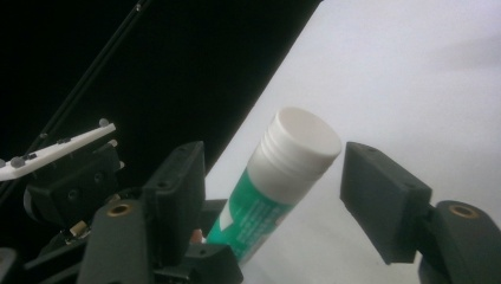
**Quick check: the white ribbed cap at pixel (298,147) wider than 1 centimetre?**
Yes

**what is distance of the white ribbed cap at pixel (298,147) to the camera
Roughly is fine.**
9 centimetres

